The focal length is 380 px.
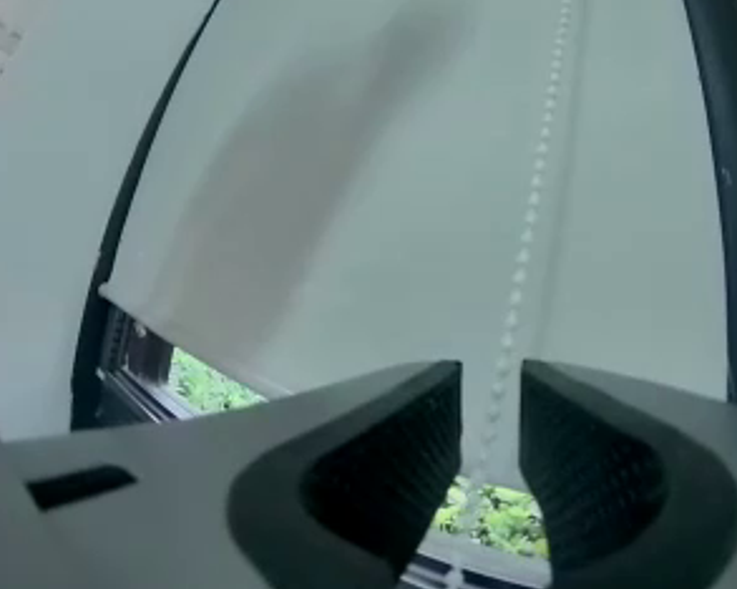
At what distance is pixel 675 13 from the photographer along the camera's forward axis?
0.486 ft

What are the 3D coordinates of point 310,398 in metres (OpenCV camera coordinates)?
(-0.013, 0.023, 0.090)

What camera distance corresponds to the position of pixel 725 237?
0.453ft

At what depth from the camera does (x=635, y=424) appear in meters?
0.064

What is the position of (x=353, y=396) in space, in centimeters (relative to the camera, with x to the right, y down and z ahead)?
(-0.4, 2.3, 9.3)

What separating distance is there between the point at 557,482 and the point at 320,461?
6.3 cm

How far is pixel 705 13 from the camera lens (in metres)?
0.130

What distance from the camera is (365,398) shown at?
3.64 inches

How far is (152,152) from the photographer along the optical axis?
0.586 meters

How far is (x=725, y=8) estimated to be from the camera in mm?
120

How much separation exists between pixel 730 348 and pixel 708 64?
169 millimetres

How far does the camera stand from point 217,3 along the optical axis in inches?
23.58

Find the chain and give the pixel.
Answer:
(557,91)
